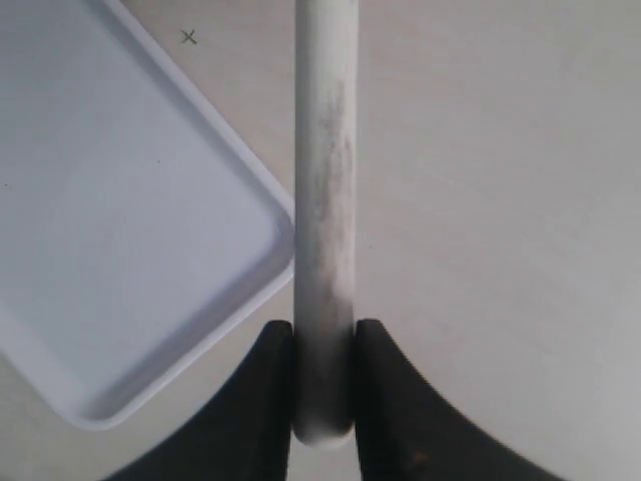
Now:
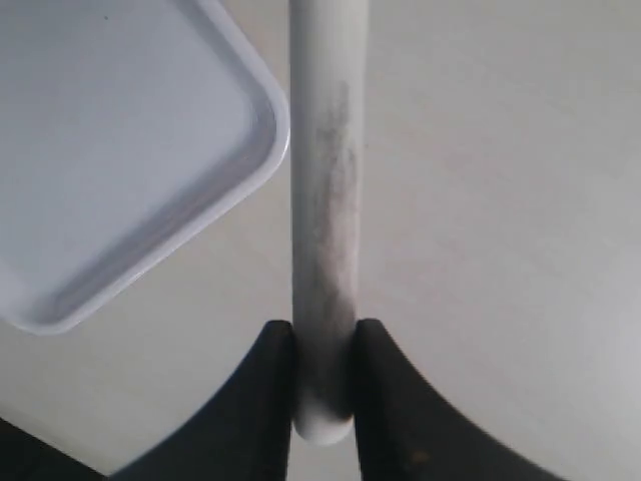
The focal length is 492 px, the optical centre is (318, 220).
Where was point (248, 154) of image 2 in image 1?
[273, 261]
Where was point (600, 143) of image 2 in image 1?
[559, 236]
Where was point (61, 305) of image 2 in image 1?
[112, 401]
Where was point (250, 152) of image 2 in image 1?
[274, 259]
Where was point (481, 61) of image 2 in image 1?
[453, 178]
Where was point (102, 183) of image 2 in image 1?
[151, 292]
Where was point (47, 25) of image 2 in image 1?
[112, 170]
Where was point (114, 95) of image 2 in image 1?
[163, 220]
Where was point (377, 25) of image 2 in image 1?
[369, 156]
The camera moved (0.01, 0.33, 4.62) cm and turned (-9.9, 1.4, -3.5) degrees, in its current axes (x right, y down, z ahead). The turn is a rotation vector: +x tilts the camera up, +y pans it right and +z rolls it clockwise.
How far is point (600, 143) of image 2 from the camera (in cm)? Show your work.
Same point in image 1: (559, 236)
Lens distortion: small
Corrected for the turn = (559, 236) rotated by (9.9, -1.4, 3.5) degrees = (547, 165)
Parallax in x = 547 - 600 = -53 px
Pixels from centre = 547 - 318 = 229 px
Depth = (focal length · move right - pixels from centre · move ahead) / parallax = (492 · 0.01 - 229 · 4.62) / (-53) = (4.92 - 1057.98) / (-53) = -1053.06 / (-53) = 19.9 cm
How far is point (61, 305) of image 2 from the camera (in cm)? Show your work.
Same point in image 1: (112, 401)
Lens distortion: small
Corrected for the turn = (112, 401) rotated by (9.9, -1.4, 3.5) degrees = (99, 298)
Parallax in x = 99 - 61 = 38 px
Pixels from centre = 99 - 318 = -219 px
Depth = (focal length · move right - pixels from centre · move ahead) / parallax = (492 · 0.01 - (-219) · 4.62) / 38 = (4.92 - (-1011.78)) / 38 = 1016.7 / 38 = 26.8 cm
